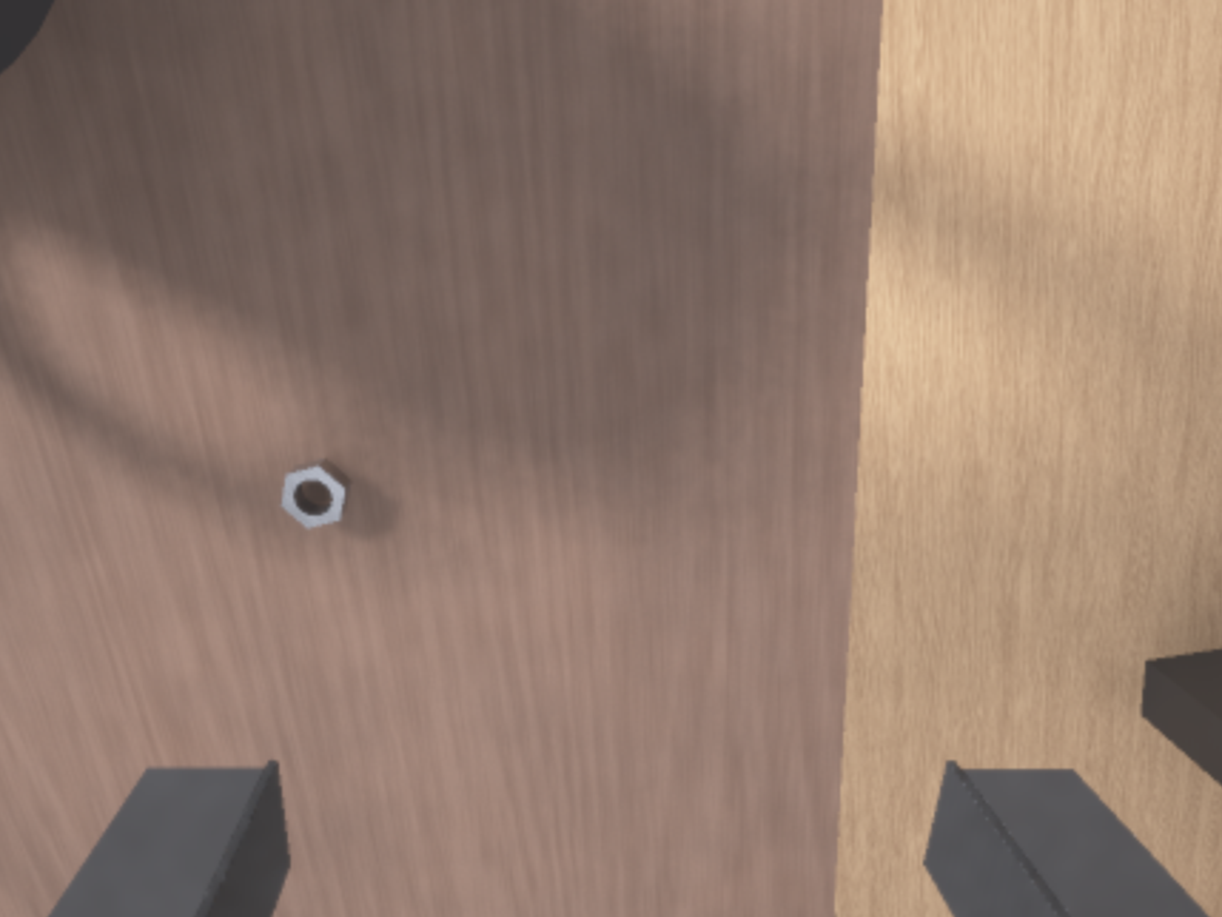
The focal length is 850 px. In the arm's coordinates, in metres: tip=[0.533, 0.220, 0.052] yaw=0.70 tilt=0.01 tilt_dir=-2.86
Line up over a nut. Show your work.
Nut: pixel (309, 508)
Where the gripper would land: (581, 520)
Gap right in the picture ~ -0.061 m
Gap up in the picture ~ 0.003 m
Picture right, in the arm's axes = (cos(yaw), sin(yaw)) = (cos(0.70), sin(0.70)) = (0.765, 0.644)
Picture up, in the arm's axes = (-sin(yaw), cos(yaw)) = (-0.644, 0.765)
Move = gap right * picture right + gap up * picture up = -0.061 * (0.765, 0.644) + 0.003 * (-0.644, 0.765) = (-0.049, -0.037) m
New position = tip + move = (0.533, 0.220) + (-0.049, -0.037) = (0.484, 0.183) m
Distance to move = sqrt((-0.049)**2 + (-0.037)**2) = 0.061 m
Lined up to begin with (within 0.02 m)? 0.061 >= 0.02, so no
